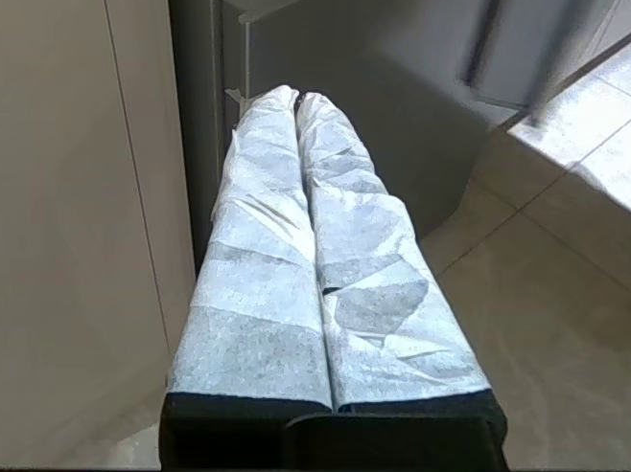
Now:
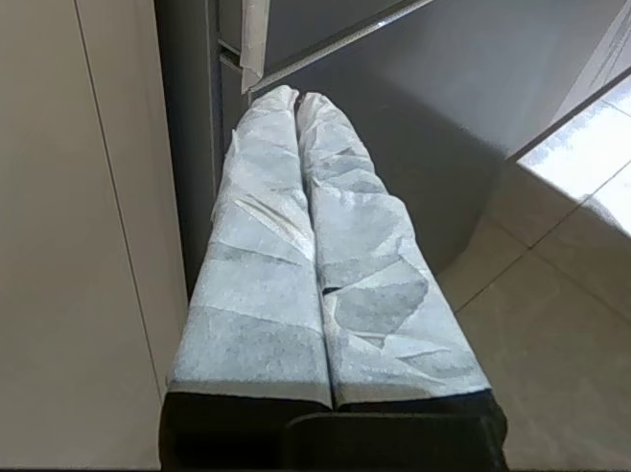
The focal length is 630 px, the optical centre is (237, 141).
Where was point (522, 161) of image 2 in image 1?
[512, 130]
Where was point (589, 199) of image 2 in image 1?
[576, 165]
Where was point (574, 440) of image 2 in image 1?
[556, 383]
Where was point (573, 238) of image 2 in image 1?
[560, 202]
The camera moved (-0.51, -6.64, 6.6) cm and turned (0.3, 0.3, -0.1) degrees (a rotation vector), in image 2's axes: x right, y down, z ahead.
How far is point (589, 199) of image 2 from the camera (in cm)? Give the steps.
Match in image 1: (576, 165)
Lens distortion: small
Without the rotation = (576, 165) rotated by (-0.3, -0.3, 0.1) degrees = (572, 169)
Parallax in y = 169 − 199 = -30 px
Pixels from centre = 169 − 141 = 28 px
Depth = (focal length × move down − pixels from centre × move ahead) ÷ parallax = (630 × (-6.64) − 28 × 6.6) ÷ (-30) = (-4183.2 − 184.8) ÷ (-30) = -4368 ÷ (-30) = 145.6 cm
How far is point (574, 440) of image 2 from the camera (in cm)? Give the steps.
Match in image 1: (556, 383)
Lens distortion: too large to triangulate
Depth ≈ 106.7 cm
